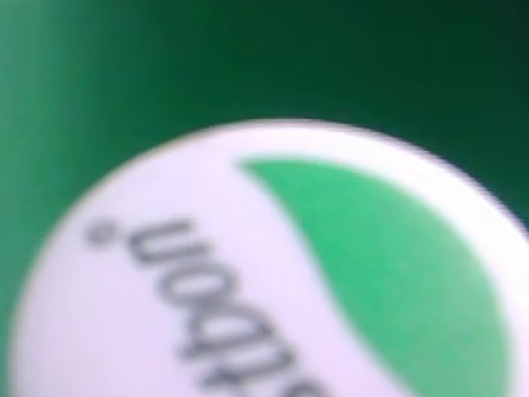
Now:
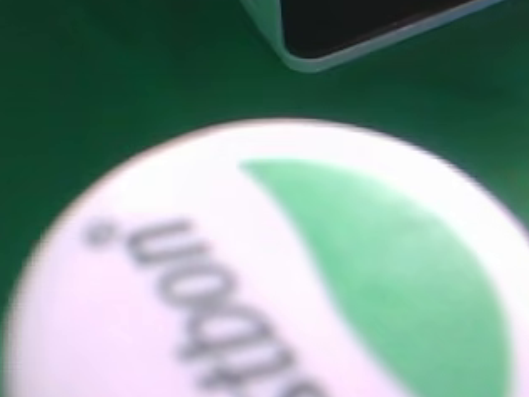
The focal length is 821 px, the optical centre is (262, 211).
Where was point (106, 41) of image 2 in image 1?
[432, 19]
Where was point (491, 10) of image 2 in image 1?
out of view
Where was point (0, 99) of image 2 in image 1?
[301, 57]
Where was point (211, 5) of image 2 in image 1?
out of view
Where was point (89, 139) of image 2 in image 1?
[401, 121]
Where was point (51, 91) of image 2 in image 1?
[361, 60]
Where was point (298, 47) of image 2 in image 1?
out of view
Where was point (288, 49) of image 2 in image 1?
out of view
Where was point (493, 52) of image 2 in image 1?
out of view
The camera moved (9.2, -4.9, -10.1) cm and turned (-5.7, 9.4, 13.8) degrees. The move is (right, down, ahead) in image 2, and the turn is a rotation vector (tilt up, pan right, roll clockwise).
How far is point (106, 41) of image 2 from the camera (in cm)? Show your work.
In image 1: (432, 19)
Lens distortion: small
Without the rotation = (432, 19) rotated by (5.7, -9.4, -13.8) degrees = (238, -85)
Disparity in x = 238 - 106 = 132 px
Pixels from centre = 238 - 262 = -24 px
Depth = (focal length * move right - pixels from centre * move ahead) / disparity = (821 * 9.2 - (-24) * (-10.1)) / 132 = (7553.2 - 242.4) / 132 = 7310.8 / 132 = 55.4 cm
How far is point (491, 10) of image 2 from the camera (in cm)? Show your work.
In image 1: out of view, so can't triangulate
Estimated depth: about 55.4 cm
